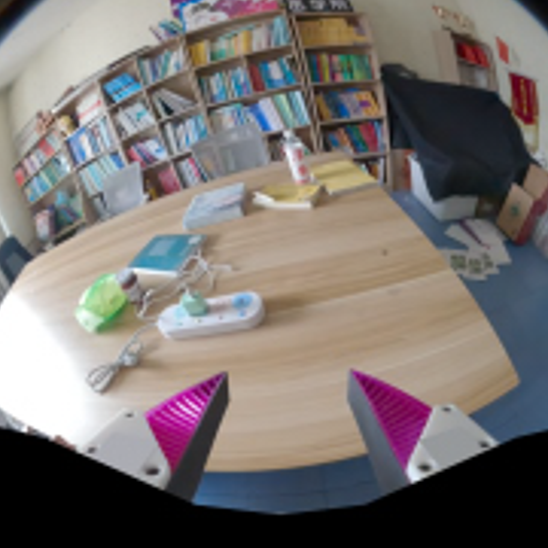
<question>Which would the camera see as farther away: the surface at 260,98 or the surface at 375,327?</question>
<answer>the surface at 260,98</answer>
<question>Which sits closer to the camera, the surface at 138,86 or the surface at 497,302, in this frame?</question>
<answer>the surface at 497,302</answer>
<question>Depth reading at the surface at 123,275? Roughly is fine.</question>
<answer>about 601 mm</answer>
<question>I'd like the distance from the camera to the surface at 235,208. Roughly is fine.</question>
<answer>about 837 mm</answer>
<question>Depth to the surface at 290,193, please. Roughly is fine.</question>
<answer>about 863 mm</answer>
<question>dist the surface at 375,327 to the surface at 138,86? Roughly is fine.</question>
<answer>about 2360 mm</answer>
